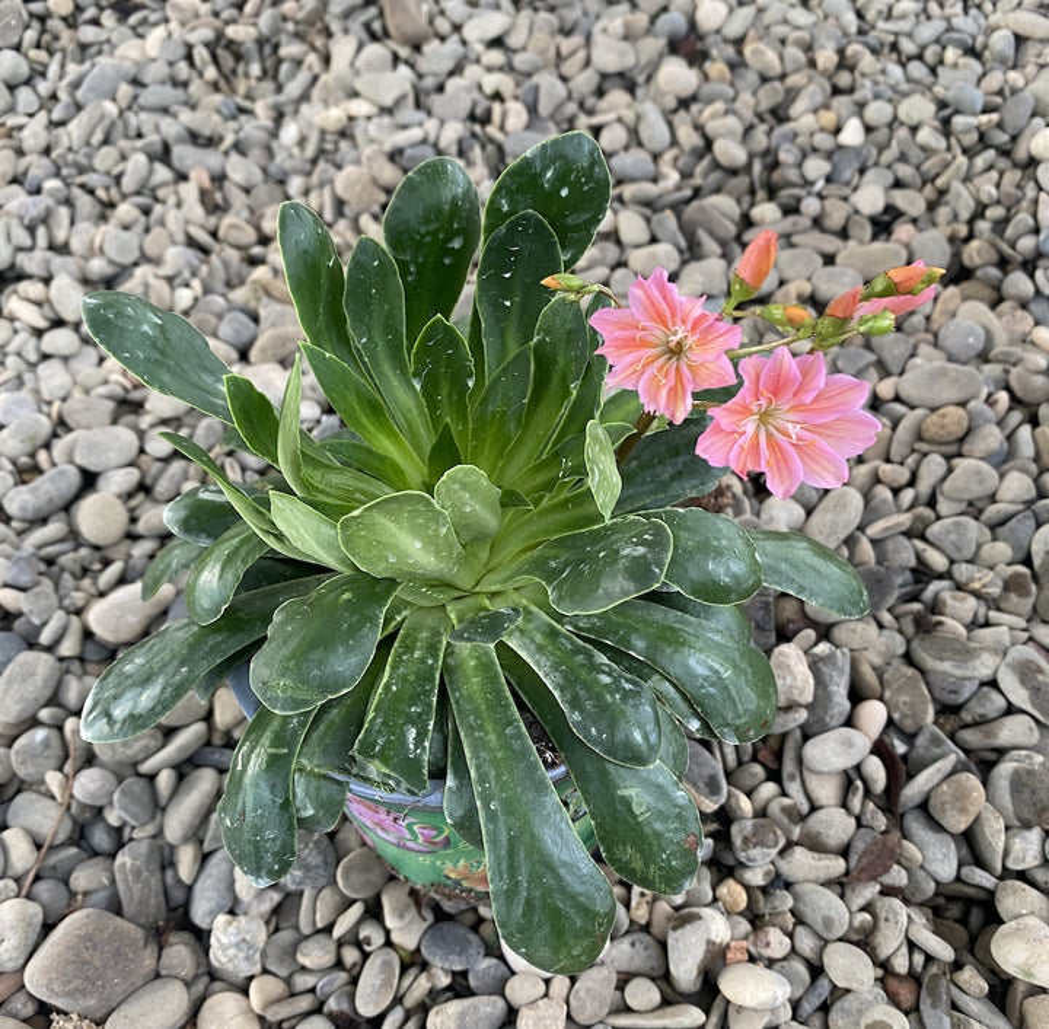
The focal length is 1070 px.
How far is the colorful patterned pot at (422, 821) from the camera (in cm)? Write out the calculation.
Edge pixels: (246, 717), (586, 810)
Real size ≈ 9.8 cm
Size in pixels = sqrt((586 - 246)^2 + (810 - 717)^2) = 352 px
Depth = focal length * real size / size in pixels = 1070 * 9.8 / 352 = 29.8 cm
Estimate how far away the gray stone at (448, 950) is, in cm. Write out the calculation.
Edge pixels: (419, 946), (484, 946)
Real size ≈ 2.0 cm
Size in pixels = 484 - 419 = 65 px
Depth = focal length * real size / size in pixels = 1070 * 2.0 / 65 = 32.9 cm
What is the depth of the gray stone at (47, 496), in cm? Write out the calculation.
Edge pixels: (5, 513), (82, 475)
Real size ≈ 3.4 cm
Size in pixels = sqrt((82 - 5)^2 + (513 - 475)^2) = 86 px
Depth = focal length * real size / size in pixels = 1070 * 3.4 / 86 = 42.3 cm
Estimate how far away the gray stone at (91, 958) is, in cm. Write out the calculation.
Edge pixels: (47, 935), (143, 985)
Real size ≈ 3.3 cm
Size in pixels = sqrt((143 - 47)^2 + (985 - 935)^2) = 108 px
Depth = focal length * real size / size in pixels = 1070 * 3.3 / 108 = 32.7 cm
